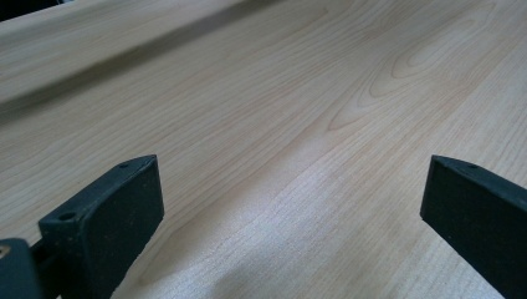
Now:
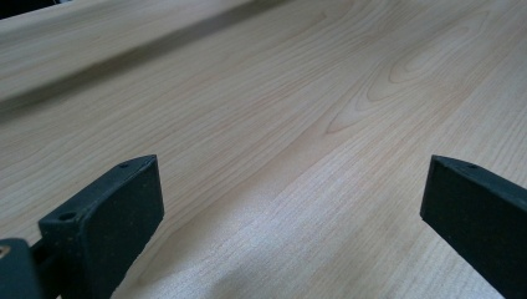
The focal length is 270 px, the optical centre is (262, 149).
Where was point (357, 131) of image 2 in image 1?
[359, 128]
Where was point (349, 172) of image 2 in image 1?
[351, 169]
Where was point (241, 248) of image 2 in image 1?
[242, 247]
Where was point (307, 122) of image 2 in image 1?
[308, 119]
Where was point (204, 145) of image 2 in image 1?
[205, 143]
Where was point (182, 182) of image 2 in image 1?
[182, 181]
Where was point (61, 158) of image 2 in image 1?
[63, 159]
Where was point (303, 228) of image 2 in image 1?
[304, 227]
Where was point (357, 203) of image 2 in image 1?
[359, 201]
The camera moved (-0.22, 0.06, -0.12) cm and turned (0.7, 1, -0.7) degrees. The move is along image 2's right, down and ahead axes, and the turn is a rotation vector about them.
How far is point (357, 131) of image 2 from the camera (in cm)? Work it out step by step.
Match in image 1: (359, 128)
Lens distortion: small
Corrected for the turn = (359, 128) rotated by (-0.7, -1, 0.7) degrees = (354, 133)
Shift in x = 354 − 357 = -3 px, too small to triangulate
Estimated depth ≈ 16.7 cm
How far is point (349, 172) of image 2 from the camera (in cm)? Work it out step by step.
Match in image 1: (351, 169)
Lens distortion: small
Corrected for the turn = (351, 169) rotated by (-0.7, -1, 0.7) degrees = (346, 173)
Shift in x = 346 − 349 = -3 px, too small to triangulate
Estimated depth ≈ 14.6 cm
